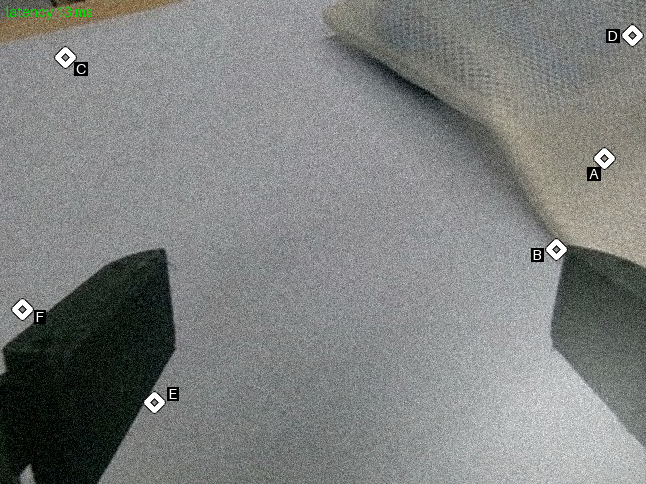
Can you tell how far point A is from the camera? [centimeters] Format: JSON {"value_cm": 21.6}
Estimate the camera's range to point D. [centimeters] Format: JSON {"value_cm": 25.4}
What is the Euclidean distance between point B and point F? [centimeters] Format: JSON {"value_cm": 23.0}
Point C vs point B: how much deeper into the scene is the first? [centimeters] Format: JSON {"value_cm": 11.7}
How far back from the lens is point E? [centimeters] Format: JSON {"value_cm": 15.6}
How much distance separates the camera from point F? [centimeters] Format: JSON {"value_cm": 18.1}
